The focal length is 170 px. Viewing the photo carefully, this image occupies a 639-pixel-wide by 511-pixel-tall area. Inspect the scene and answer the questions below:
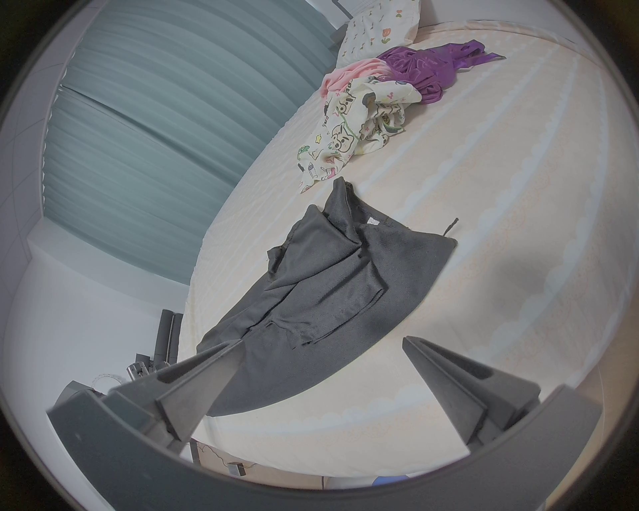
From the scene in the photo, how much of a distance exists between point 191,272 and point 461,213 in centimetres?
277.9

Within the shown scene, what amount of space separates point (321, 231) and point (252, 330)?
21.0 centimetres

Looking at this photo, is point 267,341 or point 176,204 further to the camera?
point 176,204

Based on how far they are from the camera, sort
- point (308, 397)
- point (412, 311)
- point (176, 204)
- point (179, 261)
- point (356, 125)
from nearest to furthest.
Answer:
point (412, 311) < point (308, 397) < point (356, 125) < point (176, 204) < point (179, 261)

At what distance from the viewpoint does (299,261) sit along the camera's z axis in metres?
0.240

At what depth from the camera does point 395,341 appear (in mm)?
135

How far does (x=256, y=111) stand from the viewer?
109.4 centimetres

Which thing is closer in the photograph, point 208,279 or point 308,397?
point 308,397

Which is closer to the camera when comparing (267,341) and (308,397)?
(308,397)

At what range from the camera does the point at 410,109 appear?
22.6 cm

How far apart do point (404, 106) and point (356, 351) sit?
0.356 metres

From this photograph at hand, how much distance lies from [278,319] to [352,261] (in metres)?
0.134

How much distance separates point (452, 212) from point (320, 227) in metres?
0.152

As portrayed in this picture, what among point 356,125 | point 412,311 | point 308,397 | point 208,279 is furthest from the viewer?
point 208,279

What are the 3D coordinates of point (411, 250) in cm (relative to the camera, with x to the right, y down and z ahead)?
(8.5, -0.5, 14.8)

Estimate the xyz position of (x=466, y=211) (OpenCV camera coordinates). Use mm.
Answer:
(139, -42, 130)

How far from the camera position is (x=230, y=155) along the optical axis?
128.9 cm

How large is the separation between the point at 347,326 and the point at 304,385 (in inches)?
3.55

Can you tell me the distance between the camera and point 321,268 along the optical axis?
0.686 ft

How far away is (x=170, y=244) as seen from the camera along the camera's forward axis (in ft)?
5.569

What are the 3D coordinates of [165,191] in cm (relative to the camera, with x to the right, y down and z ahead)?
(-151.8, -63.6, 127.8)

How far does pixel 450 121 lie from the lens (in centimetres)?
16.6

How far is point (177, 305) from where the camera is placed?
188.5 cm
